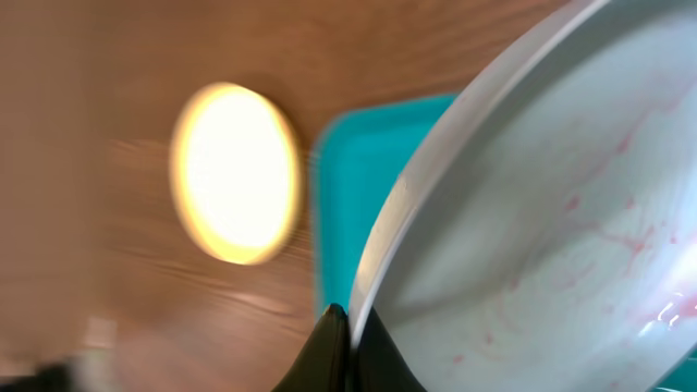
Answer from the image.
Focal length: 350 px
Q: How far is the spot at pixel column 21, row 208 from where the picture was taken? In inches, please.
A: Estimated at 21.2 inches.
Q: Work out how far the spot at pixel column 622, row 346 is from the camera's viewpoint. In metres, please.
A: 0.152 metres or so.
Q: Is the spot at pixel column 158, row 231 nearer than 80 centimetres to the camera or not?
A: Yes.
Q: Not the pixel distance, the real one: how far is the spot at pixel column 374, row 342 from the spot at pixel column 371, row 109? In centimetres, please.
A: Somewhere around 24.8 centimetres.
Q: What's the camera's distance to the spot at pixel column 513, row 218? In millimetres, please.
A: 105 millimetres.
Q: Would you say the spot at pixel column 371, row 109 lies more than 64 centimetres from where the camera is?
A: No.
